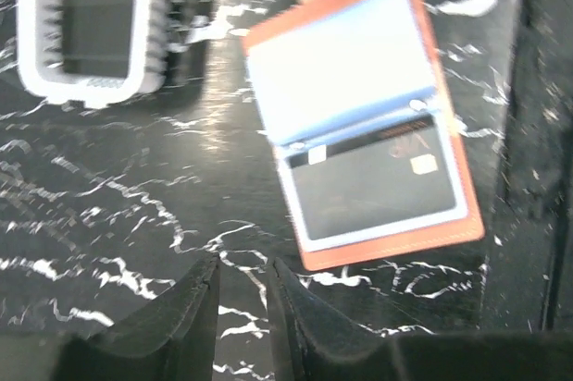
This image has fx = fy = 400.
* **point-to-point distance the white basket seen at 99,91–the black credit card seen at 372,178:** 18 cm
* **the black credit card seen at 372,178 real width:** 5 cm
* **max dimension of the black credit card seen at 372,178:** 8 cm
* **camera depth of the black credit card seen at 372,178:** 23 cm
